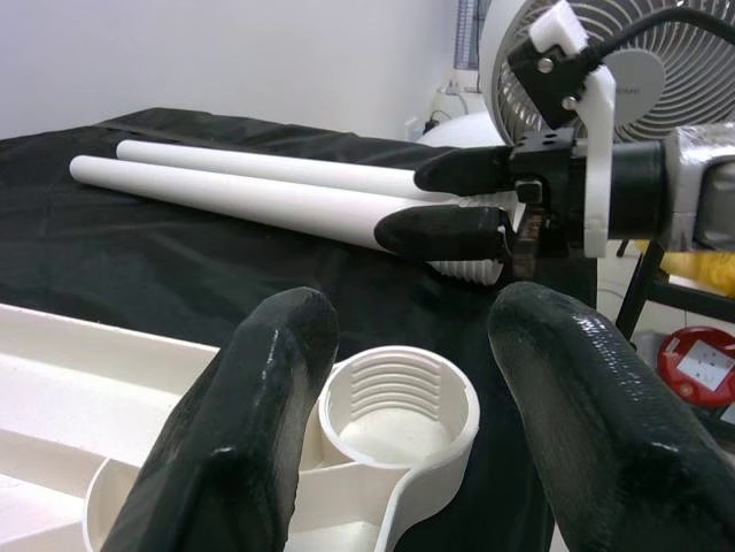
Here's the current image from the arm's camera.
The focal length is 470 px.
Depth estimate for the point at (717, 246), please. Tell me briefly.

Roughly 20.5cm.

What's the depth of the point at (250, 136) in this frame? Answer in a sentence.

It's roughly 52.5cm from the lens.

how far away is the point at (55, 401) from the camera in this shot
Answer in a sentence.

Its depth is about 19.3cm.

